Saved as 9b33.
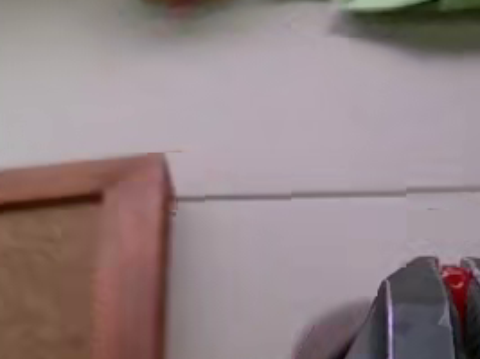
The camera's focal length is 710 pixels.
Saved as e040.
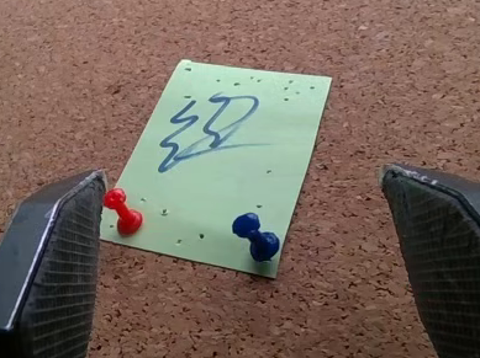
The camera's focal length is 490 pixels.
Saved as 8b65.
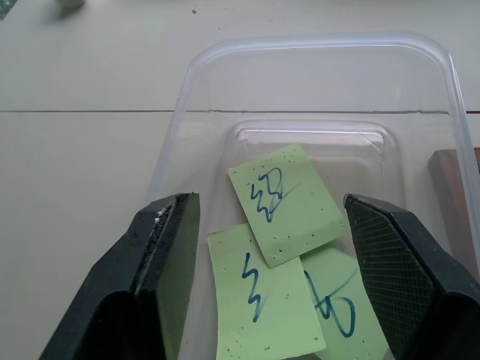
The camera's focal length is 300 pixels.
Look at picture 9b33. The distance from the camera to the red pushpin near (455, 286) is 82 mm.
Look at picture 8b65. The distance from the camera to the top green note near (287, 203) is 174 mm.
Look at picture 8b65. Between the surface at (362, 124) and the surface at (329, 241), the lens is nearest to the surface at (329, 241).
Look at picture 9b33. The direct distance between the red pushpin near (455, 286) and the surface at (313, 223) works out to 148 mm.
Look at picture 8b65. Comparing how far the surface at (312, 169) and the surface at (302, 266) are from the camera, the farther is the surface at (312, 169).
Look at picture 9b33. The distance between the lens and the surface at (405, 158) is 250 mm.
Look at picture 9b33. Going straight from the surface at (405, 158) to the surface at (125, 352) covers 120 mm.
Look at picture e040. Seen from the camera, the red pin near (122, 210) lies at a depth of 127 mm.
